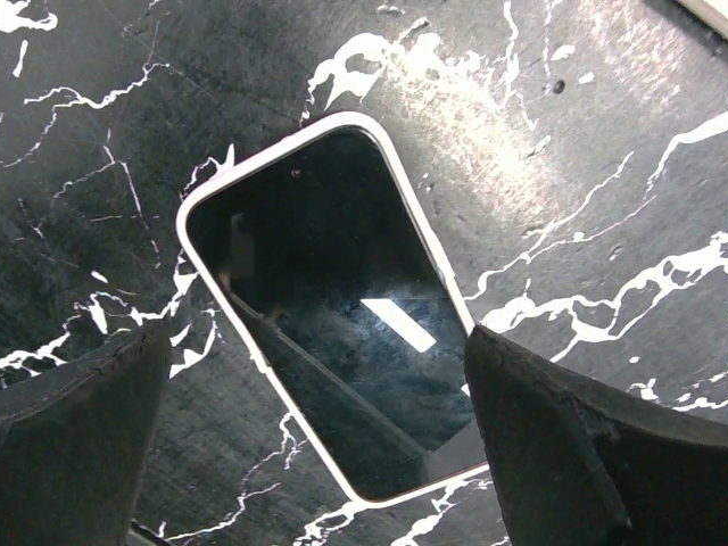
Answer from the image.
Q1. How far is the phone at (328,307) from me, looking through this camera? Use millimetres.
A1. 182 millimetres

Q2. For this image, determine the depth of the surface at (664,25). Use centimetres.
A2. 16.0 centimetres

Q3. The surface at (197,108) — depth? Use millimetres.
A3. 154 millimetres

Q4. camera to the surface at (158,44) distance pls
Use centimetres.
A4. 14.7 centimetres

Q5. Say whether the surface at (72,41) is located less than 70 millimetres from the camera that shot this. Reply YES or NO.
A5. NO

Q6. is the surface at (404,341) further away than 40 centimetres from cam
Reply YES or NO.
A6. NO

